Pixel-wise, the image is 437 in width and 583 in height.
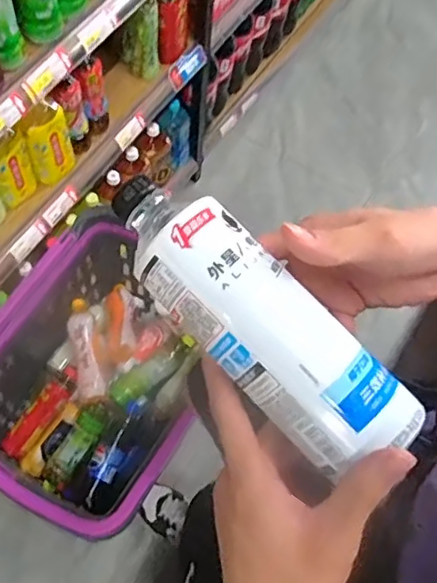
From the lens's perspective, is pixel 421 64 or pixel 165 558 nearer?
pixel 165 558

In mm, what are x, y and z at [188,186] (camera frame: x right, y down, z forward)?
(-101, -334, 1846)

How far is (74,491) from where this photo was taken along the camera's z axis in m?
1.176

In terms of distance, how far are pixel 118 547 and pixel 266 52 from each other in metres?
1.518

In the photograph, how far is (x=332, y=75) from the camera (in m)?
1.986

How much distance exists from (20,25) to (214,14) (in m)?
0.672

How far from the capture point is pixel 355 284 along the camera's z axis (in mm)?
390

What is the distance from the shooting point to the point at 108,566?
134.3 centimetres

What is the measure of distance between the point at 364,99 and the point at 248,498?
1.893 meters

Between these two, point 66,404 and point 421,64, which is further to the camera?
point 421,64

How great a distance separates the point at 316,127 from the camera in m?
1.899

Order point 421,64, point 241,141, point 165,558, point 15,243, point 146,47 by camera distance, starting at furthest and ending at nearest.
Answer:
point 421,64, point 241,141, point 165,558, point 146,47, point 15,243

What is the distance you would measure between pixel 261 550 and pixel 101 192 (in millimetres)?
1224

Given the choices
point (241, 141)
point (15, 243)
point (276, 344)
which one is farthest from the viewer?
point (241, 141)

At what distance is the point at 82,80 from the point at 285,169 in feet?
2.787

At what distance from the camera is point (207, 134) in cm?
176.3

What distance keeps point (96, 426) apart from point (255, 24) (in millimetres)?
1244

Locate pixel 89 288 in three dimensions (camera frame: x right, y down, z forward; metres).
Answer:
(-0.285, -0.005, 1.224)

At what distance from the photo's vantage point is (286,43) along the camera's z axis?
76.03 inches

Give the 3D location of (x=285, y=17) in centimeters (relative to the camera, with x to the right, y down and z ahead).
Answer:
(20.3, -86.6, 188.8)

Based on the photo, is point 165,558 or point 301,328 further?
point 165,558

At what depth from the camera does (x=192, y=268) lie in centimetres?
30.8

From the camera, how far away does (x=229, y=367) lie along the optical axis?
324 millimetres
